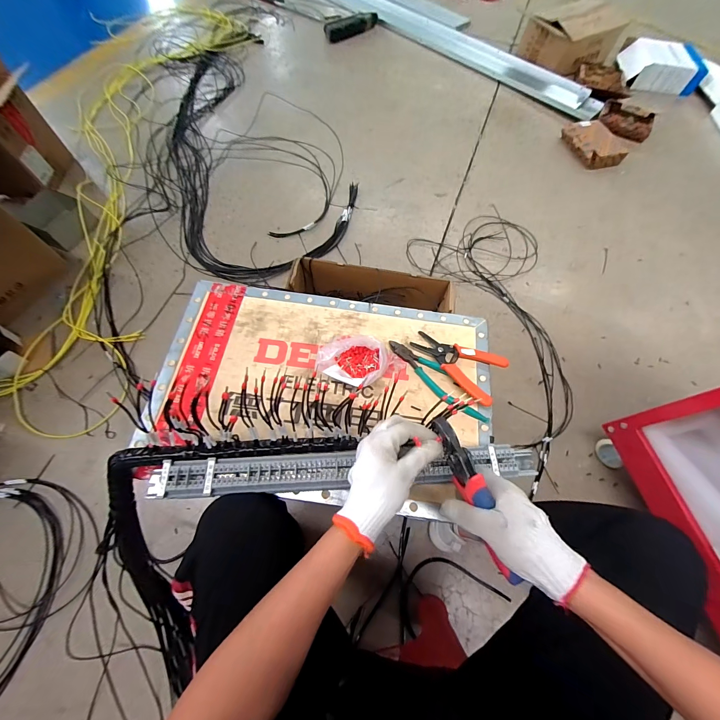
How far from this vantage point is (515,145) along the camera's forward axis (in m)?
1.45

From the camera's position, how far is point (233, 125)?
56.25 inches

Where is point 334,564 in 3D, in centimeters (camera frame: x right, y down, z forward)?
(-2.4, 19.1, 29.7)

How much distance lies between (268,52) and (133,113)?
840mm

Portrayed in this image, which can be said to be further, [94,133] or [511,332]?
[94,133]

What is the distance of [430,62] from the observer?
1.73 meters

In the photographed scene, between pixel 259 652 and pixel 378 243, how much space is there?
109.7 cm

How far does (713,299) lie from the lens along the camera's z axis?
113.2 centimetres

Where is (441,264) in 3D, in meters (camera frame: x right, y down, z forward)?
(0.283, -0.332, 1.105)

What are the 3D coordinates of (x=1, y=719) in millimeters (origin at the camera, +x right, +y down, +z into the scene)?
(-681, 684, 604)

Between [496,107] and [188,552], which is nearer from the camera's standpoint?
[188,552]

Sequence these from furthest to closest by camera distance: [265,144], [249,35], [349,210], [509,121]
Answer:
[249,35] > [509,121] > [265,144] > [349,210]

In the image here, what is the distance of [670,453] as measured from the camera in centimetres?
66.0

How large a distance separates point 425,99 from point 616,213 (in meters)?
1.00

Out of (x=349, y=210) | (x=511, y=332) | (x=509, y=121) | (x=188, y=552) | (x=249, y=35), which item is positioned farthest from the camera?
(x=249, y=35)

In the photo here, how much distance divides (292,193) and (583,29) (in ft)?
6.29

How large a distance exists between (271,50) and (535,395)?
220.0 centimetres

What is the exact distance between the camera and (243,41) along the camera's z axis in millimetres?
1744

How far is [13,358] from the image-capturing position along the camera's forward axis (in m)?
0.79

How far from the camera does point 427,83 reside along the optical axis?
1606 mm

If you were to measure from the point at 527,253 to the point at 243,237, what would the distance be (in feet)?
3.37

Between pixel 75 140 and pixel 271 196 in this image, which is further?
pixel 75 140

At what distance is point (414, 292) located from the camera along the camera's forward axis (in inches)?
31.76
